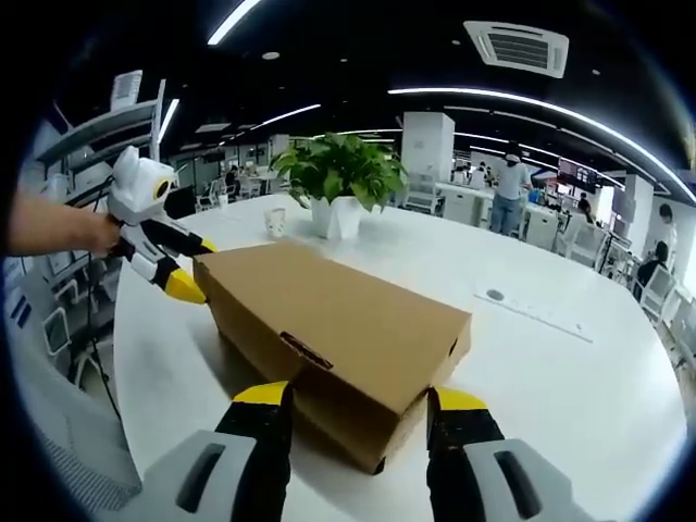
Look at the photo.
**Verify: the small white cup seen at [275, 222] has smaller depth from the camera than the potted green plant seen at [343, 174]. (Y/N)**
N

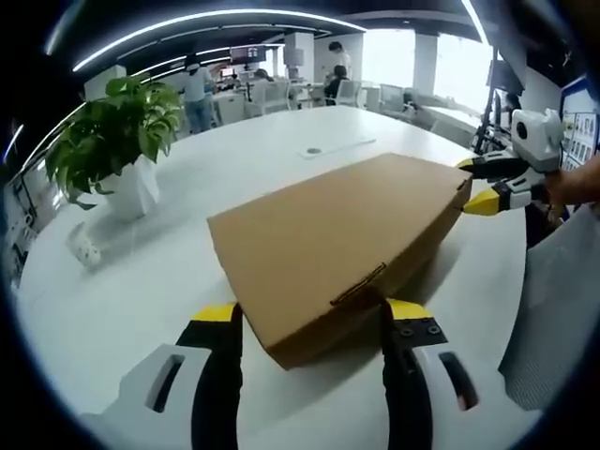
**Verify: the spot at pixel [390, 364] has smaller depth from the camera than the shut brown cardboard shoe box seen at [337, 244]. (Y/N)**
Y

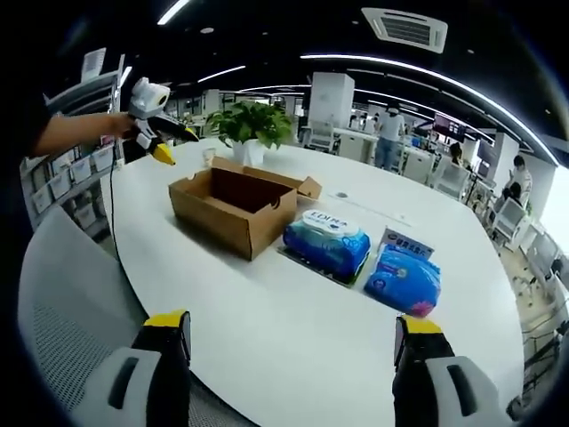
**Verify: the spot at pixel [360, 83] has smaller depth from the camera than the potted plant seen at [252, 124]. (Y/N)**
N

